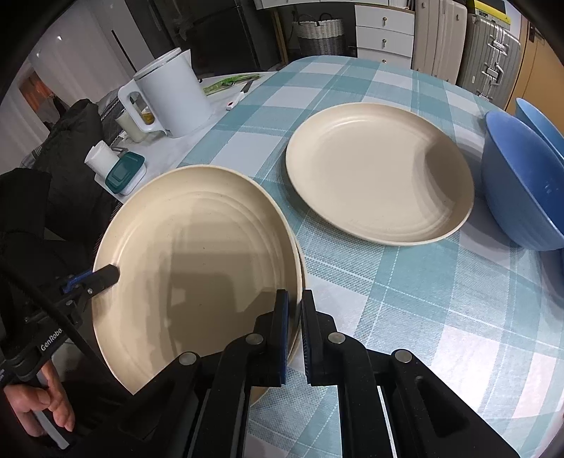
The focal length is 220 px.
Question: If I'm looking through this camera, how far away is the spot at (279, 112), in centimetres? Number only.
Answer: 27.9

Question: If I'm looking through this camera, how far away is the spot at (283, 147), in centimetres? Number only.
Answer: 24.4

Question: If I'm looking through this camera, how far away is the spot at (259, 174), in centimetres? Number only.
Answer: 23.1

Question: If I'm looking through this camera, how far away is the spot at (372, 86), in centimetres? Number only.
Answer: 28.7

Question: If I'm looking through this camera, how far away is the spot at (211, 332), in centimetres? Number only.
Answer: 14.2

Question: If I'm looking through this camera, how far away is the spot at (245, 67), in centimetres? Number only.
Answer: 127.0

